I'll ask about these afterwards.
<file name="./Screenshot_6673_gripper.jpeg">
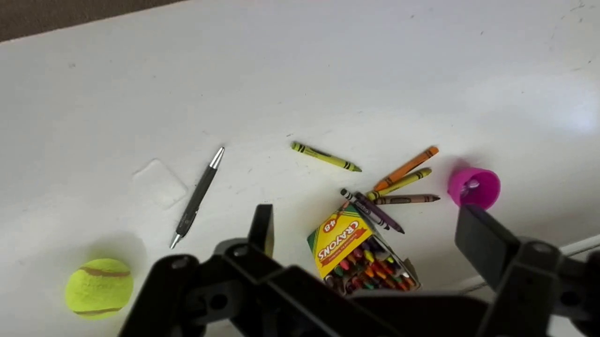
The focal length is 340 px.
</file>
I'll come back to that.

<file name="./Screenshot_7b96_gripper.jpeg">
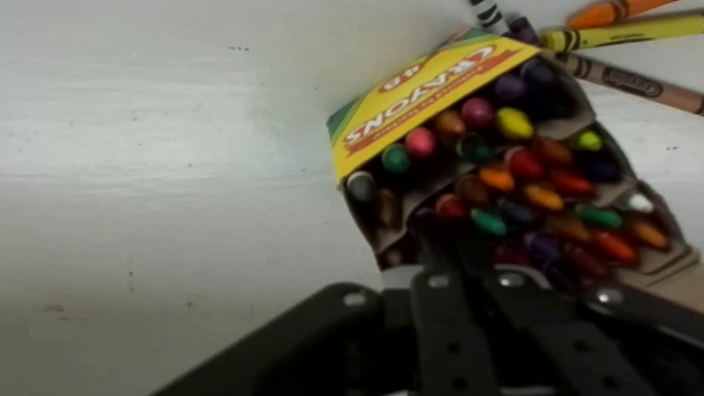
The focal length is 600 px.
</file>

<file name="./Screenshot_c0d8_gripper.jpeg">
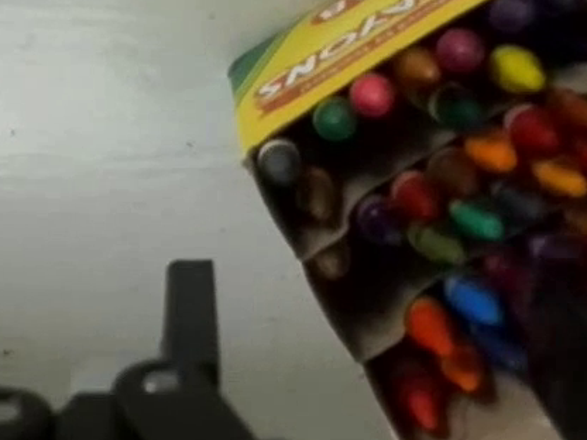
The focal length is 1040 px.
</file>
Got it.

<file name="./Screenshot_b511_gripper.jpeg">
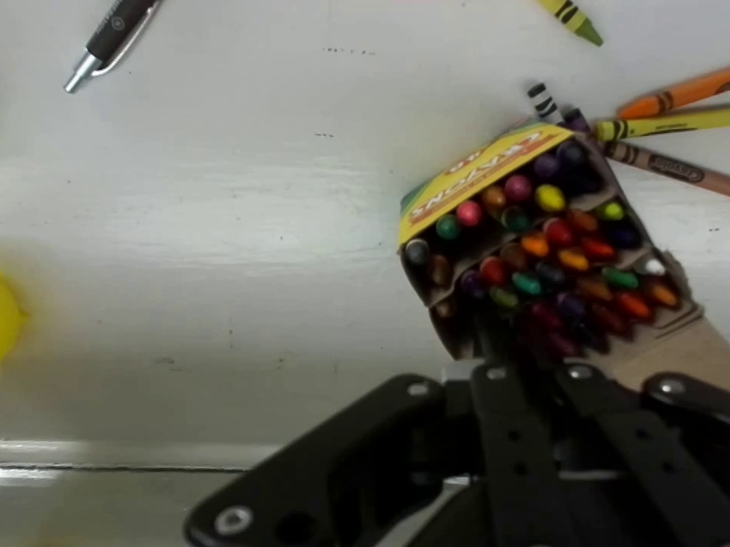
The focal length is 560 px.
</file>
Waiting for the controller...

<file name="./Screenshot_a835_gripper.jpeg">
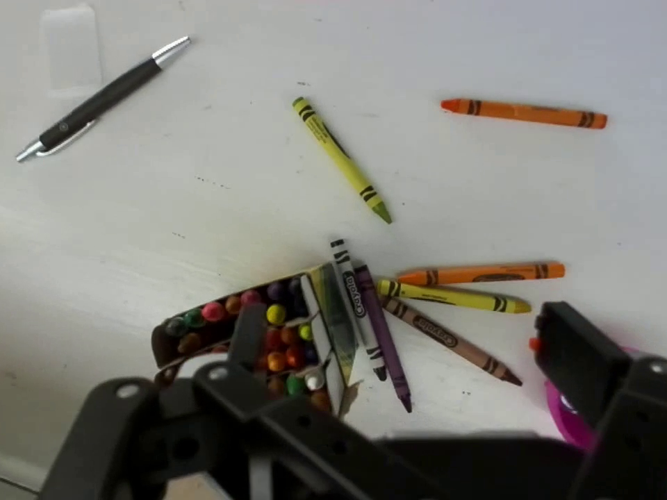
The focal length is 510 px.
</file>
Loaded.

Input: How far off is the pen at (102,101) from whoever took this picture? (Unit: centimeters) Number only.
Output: 31.4
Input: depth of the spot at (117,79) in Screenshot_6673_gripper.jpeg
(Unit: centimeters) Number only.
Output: 34.0
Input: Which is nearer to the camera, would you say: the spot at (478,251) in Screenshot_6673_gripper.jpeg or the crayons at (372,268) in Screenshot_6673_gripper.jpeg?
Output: spot at (478,251) in Screenshot_6673_gripper.jpeg
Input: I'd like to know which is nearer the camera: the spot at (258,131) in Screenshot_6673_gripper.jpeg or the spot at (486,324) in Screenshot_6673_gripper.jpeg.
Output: spot at (486,324) in Screenshot_6673_gripper.jpeg
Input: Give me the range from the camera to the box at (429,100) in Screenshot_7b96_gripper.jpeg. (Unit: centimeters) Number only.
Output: 19.2
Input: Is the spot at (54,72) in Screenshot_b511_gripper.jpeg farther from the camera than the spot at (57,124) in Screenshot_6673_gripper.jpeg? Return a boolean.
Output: False
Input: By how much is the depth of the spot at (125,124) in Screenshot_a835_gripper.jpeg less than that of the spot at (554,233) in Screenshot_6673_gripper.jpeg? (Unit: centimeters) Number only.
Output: 19.9
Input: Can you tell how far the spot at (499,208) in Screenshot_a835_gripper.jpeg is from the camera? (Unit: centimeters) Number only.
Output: 29.9
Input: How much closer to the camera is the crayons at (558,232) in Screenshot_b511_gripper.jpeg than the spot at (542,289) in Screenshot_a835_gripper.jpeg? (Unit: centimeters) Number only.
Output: 12.5
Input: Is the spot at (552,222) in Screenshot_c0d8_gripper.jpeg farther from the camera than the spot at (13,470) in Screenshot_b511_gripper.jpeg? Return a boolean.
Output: False
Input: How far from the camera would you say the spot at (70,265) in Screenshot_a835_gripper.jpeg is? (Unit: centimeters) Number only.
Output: 32.8
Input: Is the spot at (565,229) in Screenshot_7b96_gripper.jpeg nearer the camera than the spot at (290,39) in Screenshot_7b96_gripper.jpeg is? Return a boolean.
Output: True
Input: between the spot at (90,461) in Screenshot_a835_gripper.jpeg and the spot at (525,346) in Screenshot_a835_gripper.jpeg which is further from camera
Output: spot at (525,346) in Screenshot_a835_gripper.jpeg
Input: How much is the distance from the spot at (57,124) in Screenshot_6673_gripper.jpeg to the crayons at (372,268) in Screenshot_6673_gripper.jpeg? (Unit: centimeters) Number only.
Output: 34.7
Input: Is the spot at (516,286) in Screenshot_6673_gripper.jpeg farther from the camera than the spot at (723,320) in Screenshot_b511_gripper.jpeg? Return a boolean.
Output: False
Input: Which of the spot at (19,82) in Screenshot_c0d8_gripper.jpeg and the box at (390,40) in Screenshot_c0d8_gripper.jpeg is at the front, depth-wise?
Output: box at (390,40) in Screenshot_c0d8_gripper.jpeg
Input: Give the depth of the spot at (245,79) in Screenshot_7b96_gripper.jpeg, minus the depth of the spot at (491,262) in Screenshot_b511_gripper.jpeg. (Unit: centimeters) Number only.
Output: 7.3
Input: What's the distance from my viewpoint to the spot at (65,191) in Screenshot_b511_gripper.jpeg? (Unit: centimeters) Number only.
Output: 29.1
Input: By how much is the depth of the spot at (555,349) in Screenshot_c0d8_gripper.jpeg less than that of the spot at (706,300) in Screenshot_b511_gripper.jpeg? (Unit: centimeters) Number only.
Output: 11.8
